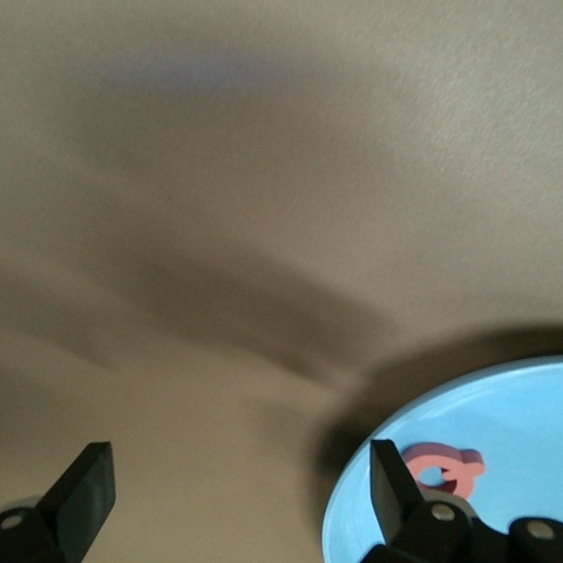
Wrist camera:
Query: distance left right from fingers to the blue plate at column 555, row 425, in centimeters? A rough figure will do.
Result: My estimate is 13 centimeters to the right.
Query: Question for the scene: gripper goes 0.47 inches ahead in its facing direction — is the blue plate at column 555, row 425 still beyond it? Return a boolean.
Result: true
